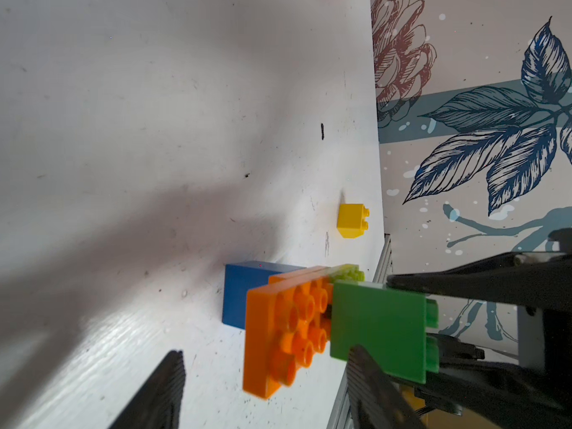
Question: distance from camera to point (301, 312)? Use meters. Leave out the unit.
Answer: 0.107

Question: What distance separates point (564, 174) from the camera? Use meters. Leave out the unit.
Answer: 0.569

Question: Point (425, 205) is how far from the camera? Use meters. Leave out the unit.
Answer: 0.690

